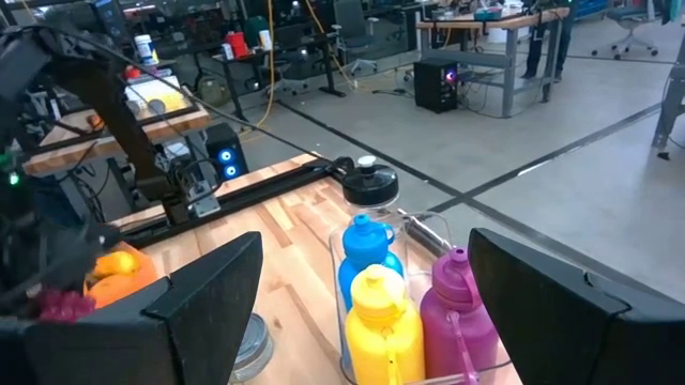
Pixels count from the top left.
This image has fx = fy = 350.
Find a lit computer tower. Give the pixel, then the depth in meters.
(439, 80), 3.36 m
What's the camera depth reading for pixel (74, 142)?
1.48 m
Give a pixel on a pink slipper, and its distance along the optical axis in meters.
not in this picture
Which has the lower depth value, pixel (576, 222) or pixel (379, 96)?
pixel (576, 222)
